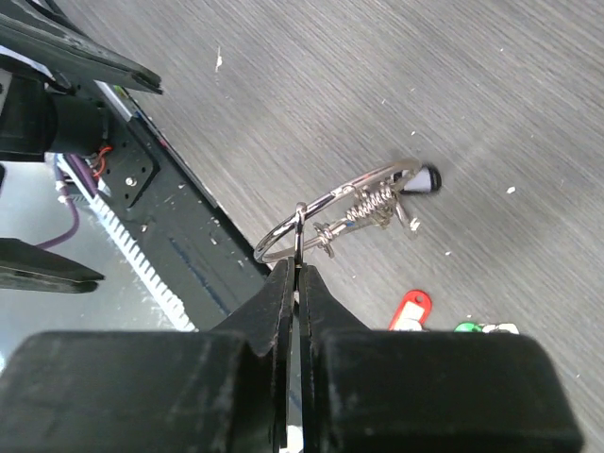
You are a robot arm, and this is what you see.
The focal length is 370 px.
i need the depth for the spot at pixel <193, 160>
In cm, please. Roughly 37.3 centimeters.
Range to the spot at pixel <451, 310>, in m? Roughly 0.278 meters.
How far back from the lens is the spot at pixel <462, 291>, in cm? Roughly 27.4 centimeters.
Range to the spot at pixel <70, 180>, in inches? Roughly 18.1 inches.
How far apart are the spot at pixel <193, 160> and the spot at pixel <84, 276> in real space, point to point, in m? Roughly 0.236 meters.
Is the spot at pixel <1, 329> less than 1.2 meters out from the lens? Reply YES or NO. YES.
